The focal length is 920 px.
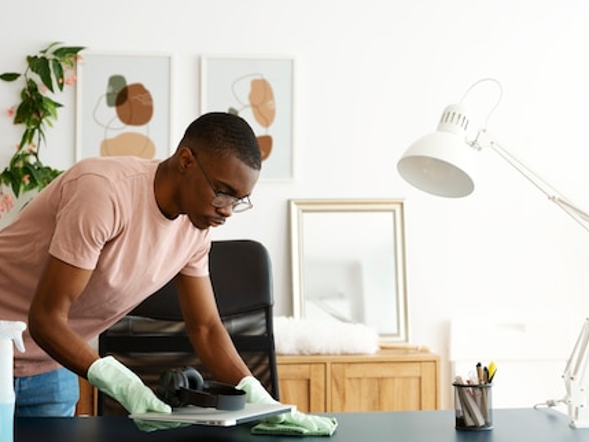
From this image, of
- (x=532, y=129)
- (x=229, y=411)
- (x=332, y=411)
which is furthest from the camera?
(x=532, y=129)

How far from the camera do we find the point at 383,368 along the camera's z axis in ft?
10.0

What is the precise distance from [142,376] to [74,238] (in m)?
0.71

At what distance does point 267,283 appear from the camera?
2474 mm

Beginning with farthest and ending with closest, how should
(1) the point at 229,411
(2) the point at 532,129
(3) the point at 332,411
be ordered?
(2) the point at 532,129, (3) the point at 332,411, (1) the point at 229,411

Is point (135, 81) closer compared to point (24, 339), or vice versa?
point (24, 339)

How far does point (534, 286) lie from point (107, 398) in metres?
1.85

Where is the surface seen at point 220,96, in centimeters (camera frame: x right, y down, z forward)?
(-27, -46, 339)

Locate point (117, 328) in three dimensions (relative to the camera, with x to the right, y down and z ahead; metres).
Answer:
(-0.47, 0.29, 2.42)

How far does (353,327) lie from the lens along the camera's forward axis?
10.3 feet

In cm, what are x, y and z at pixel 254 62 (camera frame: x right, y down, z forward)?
(-15, -58, 341)

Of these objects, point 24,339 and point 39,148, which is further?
point 39,148

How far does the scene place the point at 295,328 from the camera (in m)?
3.08

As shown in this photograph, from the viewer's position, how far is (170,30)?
3385 millimetres

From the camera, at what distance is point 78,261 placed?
1790 mm

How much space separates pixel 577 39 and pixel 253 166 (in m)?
2.16

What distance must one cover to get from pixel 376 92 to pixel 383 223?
492 millimetres

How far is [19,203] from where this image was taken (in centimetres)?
323

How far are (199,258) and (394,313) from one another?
4.46ft

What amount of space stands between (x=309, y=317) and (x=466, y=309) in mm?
603

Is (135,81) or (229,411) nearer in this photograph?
(229,411)

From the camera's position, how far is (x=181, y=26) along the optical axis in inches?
133

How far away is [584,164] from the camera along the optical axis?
11.8ft
